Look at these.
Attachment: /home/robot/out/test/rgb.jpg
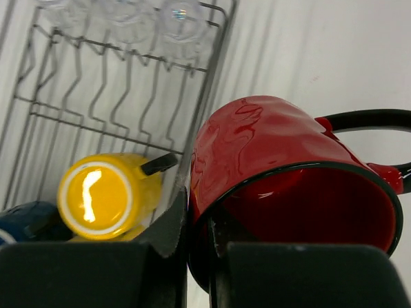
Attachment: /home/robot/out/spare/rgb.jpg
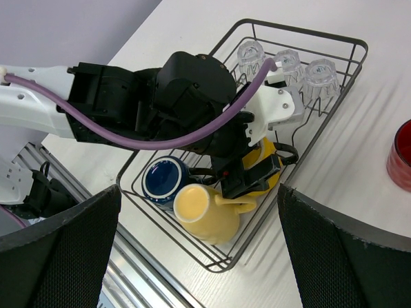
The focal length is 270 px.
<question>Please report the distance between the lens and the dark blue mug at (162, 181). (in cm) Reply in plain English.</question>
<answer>Estimated at 43.1 centimeters.</answer>
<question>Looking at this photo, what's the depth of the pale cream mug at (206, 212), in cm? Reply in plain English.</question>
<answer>About 36.2 centimeters from the camera.</answer>
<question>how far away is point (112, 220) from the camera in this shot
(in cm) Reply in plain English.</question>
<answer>It's roughly 13.4 centimeters from the lens.</answer>
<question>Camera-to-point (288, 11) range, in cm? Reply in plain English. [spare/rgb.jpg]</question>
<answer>Somewhere near 64.5 centimeters.</answer>
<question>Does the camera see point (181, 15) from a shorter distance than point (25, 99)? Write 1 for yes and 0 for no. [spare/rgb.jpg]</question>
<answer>0</answer>
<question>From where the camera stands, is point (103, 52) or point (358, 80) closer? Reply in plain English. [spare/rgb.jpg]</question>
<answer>Point (358, 80) is closer to the camera.</answer>
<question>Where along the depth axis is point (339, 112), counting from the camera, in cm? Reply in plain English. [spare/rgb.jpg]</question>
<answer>The camera is 48.7 centimeters from point (339, 112).</answer>
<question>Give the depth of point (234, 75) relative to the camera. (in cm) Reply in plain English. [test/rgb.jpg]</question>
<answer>It's roughly 35.9 centimeters from the lens.</answer>
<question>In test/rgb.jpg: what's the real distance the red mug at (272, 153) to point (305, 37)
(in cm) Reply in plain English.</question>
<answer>It comes to 31.8 centimeters.</answer>
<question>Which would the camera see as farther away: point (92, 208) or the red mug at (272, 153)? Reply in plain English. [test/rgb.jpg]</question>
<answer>Point (92, 208), by depth.</answer>
